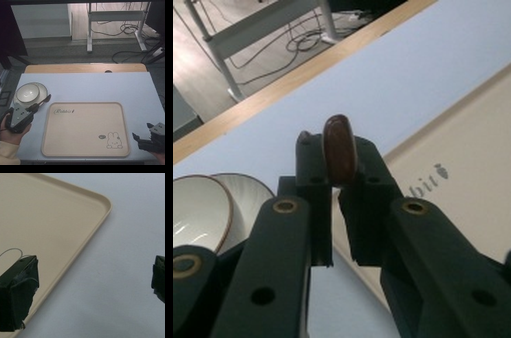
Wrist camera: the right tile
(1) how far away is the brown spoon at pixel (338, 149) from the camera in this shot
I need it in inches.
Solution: It's 3.7 inches away.
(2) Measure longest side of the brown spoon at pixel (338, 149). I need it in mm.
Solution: My estimate is 22 millimetres.
